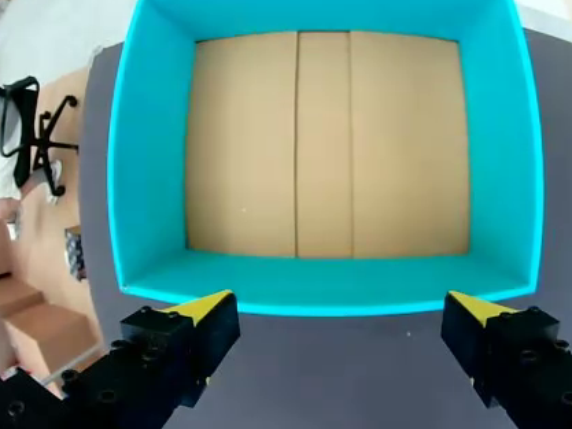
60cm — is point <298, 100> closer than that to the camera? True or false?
true

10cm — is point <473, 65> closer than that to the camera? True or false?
false

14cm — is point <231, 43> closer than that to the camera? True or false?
false

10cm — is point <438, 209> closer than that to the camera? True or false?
false

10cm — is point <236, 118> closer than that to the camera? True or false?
false

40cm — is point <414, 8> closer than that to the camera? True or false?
true

